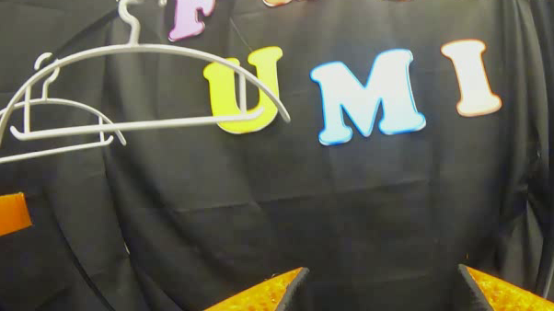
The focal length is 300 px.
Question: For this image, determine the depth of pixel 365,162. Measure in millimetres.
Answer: 835 mm

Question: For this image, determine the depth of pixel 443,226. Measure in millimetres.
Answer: 761 mm

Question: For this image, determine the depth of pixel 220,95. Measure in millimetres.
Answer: 997 mm

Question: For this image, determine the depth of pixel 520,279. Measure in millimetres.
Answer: 686 mm

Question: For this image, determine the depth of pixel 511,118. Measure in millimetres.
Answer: 671 mm

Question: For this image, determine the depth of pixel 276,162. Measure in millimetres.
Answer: 923 mm

